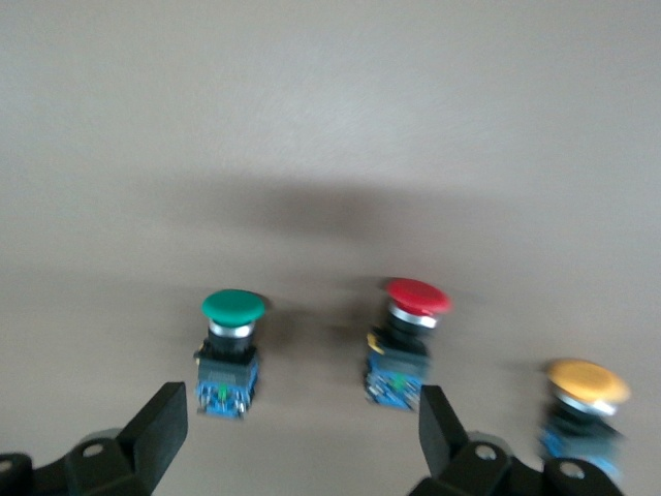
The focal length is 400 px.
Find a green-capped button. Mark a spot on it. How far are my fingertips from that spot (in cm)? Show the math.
Where the fingertips would meet: pixel (306, 395), depth: about 16.4 cm
Green-capped button: pixel (228, 307), depth: about 25.0 cm
Ahead = object depth - fingertip depth = 25.0 - 16.4 = 8.6 cm
Right of the fingertips: about -5.5 cm
Down from the fingertips: about -2.4 cm
Straight-line distance = sqrt(ahead^2 + right^2 + down^2) = sqrt(8.6^2 + (-5.5)^2 + (-2.4)^2) = 10.5 cm
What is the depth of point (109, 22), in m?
0.237
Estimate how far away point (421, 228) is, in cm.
25.9
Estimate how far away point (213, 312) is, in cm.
24.4
